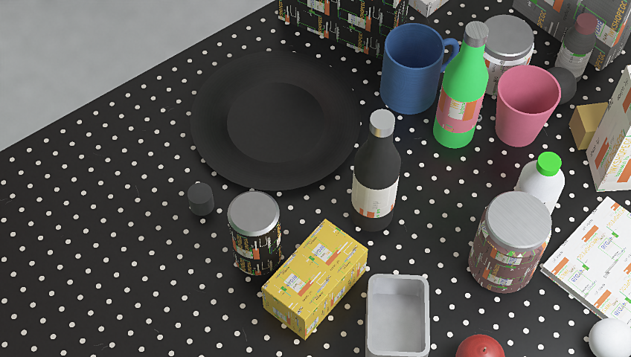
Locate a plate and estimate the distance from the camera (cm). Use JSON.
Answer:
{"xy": [275, 120], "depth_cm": 139.3}

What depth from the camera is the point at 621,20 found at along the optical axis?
1350mm

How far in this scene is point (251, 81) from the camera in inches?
56.18

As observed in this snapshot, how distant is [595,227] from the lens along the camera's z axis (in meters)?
1.29

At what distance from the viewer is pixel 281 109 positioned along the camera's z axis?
1.40m

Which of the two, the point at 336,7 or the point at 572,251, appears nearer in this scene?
the point at 572,251

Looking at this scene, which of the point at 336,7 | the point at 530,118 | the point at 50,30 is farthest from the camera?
the point at 50,30

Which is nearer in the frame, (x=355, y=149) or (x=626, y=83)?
(x=626, y=83)

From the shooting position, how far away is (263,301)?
48.00 inches

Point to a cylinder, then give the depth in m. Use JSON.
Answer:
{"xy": [201, 198], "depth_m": 1.288}

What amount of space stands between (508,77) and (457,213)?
0.21 m

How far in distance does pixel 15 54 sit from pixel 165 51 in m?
0.41

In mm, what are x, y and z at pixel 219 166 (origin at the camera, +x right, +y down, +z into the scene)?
(-137, -17, 1339)

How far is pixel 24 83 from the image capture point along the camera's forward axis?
250.4 centimetres

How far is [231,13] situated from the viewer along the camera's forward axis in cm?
263.7

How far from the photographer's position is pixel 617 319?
118.7cm

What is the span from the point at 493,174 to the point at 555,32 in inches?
11.17

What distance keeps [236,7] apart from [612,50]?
4.700 ft

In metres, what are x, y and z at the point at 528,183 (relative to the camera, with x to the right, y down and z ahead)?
(0.280, 0.006, 1.225)
